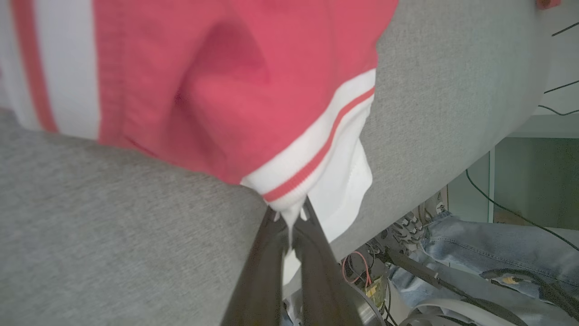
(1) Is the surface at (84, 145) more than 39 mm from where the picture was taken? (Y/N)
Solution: Y
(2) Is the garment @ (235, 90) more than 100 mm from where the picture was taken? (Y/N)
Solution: N
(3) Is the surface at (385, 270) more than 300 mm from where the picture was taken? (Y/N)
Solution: Y
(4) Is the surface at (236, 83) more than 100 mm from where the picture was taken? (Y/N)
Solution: N
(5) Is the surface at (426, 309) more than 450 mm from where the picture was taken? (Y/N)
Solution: N
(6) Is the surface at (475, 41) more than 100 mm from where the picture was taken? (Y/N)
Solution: Y
